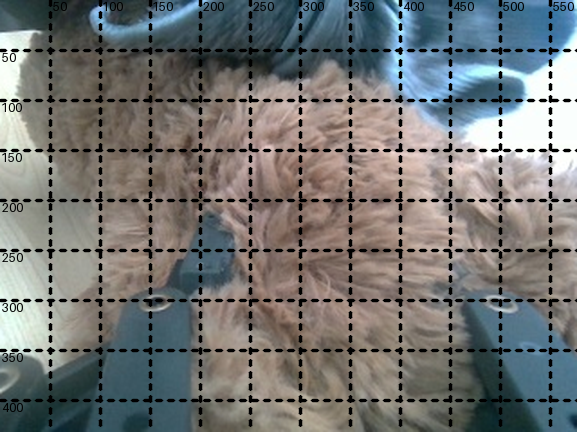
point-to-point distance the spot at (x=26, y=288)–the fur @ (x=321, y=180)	15.9 cm
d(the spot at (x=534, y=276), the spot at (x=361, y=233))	3.8 cm
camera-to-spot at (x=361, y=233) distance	7.9 cm
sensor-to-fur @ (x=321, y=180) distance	8.3 cm
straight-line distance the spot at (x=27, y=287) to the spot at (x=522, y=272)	19.1 cm
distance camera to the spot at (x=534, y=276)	8.4 cm
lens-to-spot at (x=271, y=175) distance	8.4 cm
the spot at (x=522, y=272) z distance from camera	8.4 cm
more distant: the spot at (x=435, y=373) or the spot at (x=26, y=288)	the spot at (x=26, y=288)
